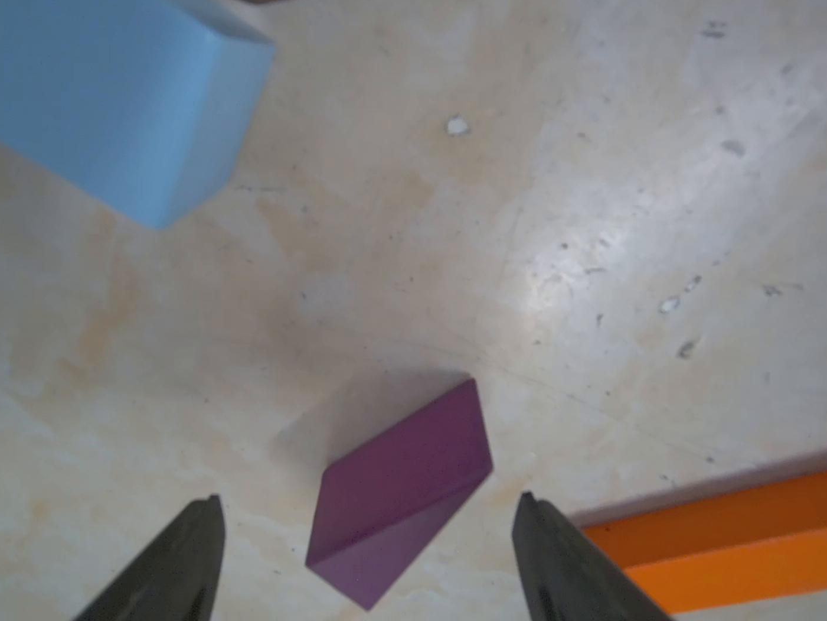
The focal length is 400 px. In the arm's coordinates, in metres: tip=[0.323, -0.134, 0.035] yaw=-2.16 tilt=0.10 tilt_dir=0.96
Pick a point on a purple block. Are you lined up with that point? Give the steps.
Purple block: at (393, 491)
Where the gripper would land: (362, 478)
Offset right in the image ≈ 0.008 m
Offset up in the image ≈ 0.002 m
Image right, in the arm's axes = (cos(yaw), sin(yaw)) = (cos(-2.16), sin(-2.16)) = (-0.556, -0.831)
Image up, in the arm's axes = (-sin(yaw), cos(yaw)) = (0.831, -0.556)
Move = offset right × image right + offset up × image up = 0.008 × (-0.556, -0.831) + 0.002 × (0.831, -0.556) = (-0.003, -0.008) m
New position = tip + move = (0.323, -0.134) + (-0.003, -0.008) = (0.320, -0.142) m
Length of the move = √((-0.003)² + (-0.008)²) = 0.009 m
Lined up (within 0.02 m)? 0.009 < 0.02, so yes
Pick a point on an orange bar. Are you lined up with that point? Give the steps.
Orange bar: at (810, 533)
Where the gripper would land: (362, 478)
Offset right in the image ≈ 0.115 m
Offset up in the image ≈ -0.011 m
Image right, in the arm's axes = (cos(yaw), sin(yaw)) = (cos(-2.16), sin(-2.16)) = (-0.556, -0.831)
Image up, in the arm's axes = (-sin(yaw), cos(yaw)) = (0.831, -0.556)
Move = offset right × image right + offset up × image up = 0.115 × (-0.556, -0.831) + (-0.011) × (0.831, -0.556) = (-0.073, -0.089) m
New position = tip + move = (0.323, -0.134) + (-0.073, -0.089) = (0.250, -0.223) m
Length of the move = √((-0.073)² + (-0.089)²) = 0.115 m
Lined up (within 0.02 m)? 0.115 ≥ 0.02, so no
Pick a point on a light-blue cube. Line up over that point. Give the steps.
Light-blue cube: at (126, 72)
Where the gripper would land: (362, 478)
Offset right in the image ≈ -0.029 m
Offset up in the image ≈ 0.089 m
Image right, in the arm's axes = (cos(yaw), sin(yaw)) = (cos(-2.16), sin(-2.16)) = (-0.556, -0.831)
Image up, in the arm's axes = (-sin(yaw), cos(yaw)) = (0.831, -0.556)
Move = offset right × image right + offset up × image up = -0.029 × (-0.556, -0.831) + 0.089 × (0.831, -0.556) = (0.090, -0.025) m
New position = tip + move = (0.323, -0.134) + (0.090, -0.025) = (0.413, -0.159) m
Length of the move = √(0.090² + (-0.025)²) = 0.093 m
Lined up before moving (within 0.02 m)? 0.093 ≥ 0.02, so no
